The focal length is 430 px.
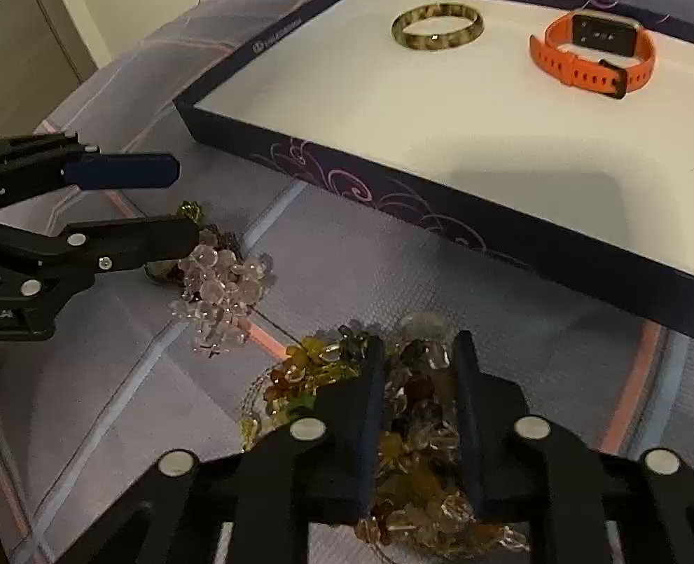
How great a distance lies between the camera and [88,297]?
0.206 meters

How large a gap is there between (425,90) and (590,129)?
0.302 feet

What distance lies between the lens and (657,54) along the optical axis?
17.7 centimetres

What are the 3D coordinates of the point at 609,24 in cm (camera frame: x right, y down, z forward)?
(14.7, -14.8, 17.9)

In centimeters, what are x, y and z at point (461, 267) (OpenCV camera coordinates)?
(4.2, -0.5, 15.4)

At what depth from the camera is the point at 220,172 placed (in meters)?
0.228

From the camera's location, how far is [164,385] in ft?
0.536

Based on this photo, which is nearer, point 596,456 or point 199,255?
point 596,456

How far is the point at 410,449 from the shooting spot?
111 mm

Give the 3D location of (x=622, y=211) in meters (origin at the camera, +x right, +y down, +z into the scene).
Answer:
(0.108, -0.026, 0.142)

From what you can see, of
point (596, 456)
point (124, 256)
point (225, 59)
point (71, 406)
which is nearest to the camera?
point (596, 456)

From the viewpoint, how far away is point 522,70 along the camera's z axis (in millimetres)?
204

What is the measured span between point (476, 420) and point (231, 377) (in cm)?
10.4

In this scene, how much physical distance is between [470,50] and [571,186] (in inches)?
4.94

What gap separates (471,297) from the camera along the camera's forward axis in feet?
0.479

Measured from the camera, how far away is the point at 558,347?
12.7 centimetres

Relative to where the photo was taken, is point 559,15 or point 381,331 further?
point 559,15

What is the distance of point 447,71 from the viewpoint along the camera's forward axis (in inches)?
8.65

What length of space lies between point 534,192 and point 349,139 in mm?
97

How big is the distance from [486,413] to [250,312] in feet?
0.368

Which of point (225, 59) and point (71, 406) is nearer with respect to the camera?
point (71, 406)

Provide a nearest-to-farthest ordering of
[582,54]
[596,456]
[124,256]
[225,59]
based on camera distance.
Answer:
[596,456], [124,256], [582,54], [225,59]

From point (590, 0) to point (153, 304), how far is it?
29.6cm
